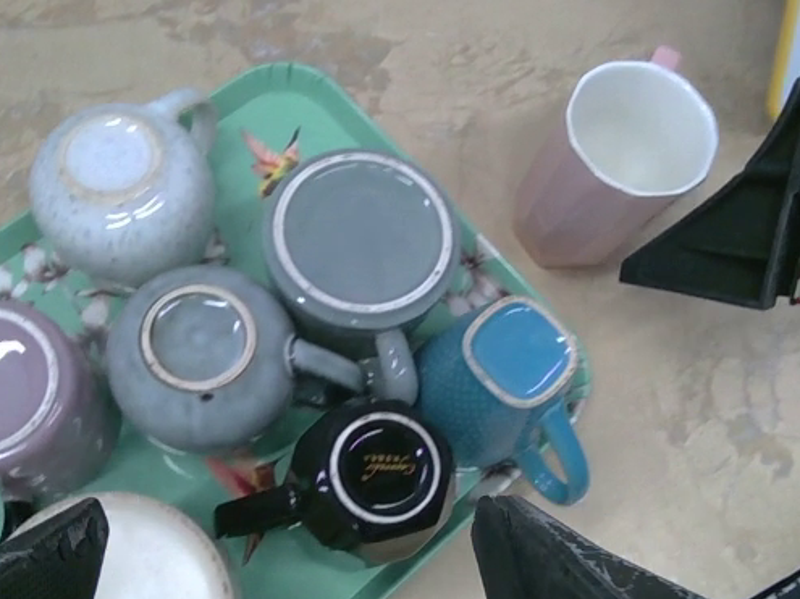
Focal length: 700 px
### Does the black mug at (x=367, y=491) sit sideways between the blue mug at (x=500, y=362) and the image's right edge?
no

### Which direction, left or right as seen in the image, should the blue mug at (x=500, y=362) be nudged to get it farther from the large grey mug at (x=362, y=233)?
right

